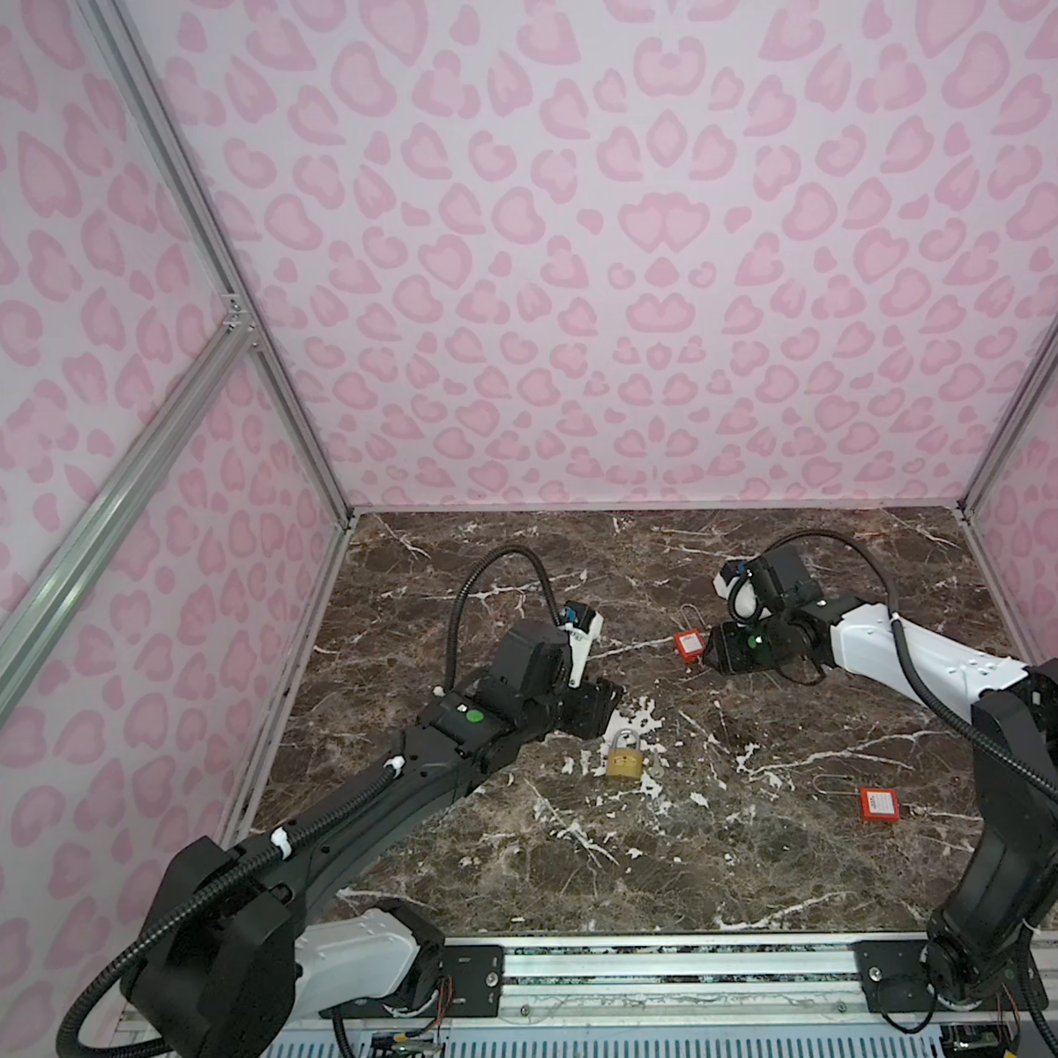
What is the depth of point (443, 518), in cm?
122.4
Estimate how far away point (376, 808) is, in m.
0.496
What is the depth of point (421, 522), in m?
1.218
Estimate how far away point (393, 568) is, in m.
1.146
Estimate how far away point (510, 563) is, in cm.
115.2
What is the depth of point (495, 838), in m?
0.856
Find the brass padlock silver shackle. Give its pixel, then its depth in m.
(625, 751), 0.933 m
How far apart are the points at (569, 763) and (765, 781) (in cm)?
27.1
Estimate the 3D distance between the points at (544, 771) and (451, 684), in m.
0.313
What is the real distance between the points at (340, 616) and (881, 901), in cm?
88.8
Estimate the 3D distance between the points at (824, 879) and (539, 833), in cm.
36.4
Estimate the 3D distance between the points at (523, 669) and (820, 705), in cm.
52.9
